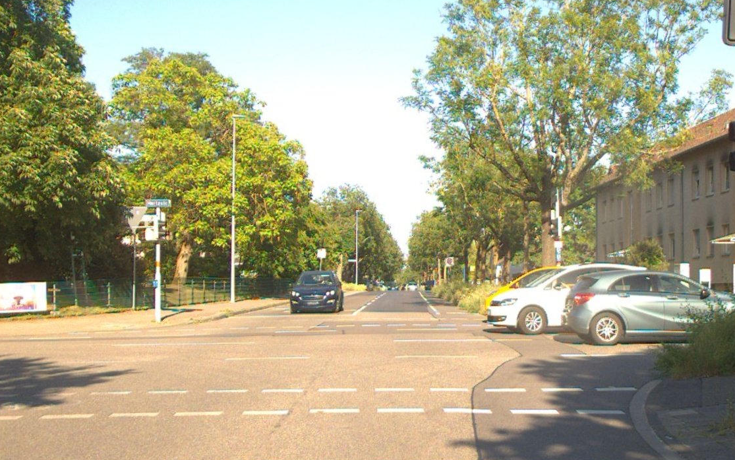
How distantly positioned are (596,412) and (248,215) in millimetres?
47484

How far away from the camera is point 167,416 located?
11.2 meters

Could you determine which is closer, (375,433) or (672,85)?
(375,433)

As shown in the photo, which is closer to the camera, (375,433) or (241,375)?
(375,433)

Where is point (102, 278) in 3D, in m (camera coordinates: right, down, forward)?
(-10.18, 1.82, 41.83)

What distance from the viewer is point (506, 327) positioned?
27.2m

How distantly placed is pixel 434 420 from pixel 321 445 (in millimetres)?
1808

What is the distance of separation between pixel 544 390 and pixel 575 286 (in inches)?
322

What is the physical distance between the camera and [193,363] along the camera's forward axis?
17.8 meters

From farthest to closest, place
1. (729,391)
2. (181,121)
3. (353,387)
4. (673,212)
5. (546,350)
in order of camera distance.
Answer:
(181,121) → (673,212) → (546,350) → (353,387) → (729,391)

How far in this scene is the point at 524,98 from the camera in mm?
39782

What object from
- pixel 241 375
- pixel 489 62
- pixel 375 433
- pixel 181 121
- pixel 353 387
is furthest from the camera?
pixel 181 121

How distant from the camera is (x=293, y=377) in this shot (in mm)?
14695

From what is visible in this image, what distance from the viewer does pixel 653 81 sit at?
37.2m

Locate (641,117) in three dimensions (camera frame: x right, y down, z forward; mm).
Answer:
(9331, -3661, 35947)

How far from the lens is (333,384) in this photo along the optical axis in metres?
13.8

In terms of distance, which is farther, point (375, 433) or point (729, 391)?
point (729, 391)

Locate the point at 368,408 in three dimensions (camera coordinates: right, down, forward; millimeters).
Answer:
(13, 1803, 11286)

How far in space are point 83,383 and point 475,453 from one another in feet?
25.4

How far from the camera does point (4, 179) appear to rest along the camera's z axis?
95.8 ft

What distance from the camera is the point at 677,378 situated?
13.6 metres

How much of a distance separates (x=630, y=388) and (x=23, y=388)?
26.2 feet

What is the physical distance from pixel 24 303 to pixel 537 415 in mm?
24327
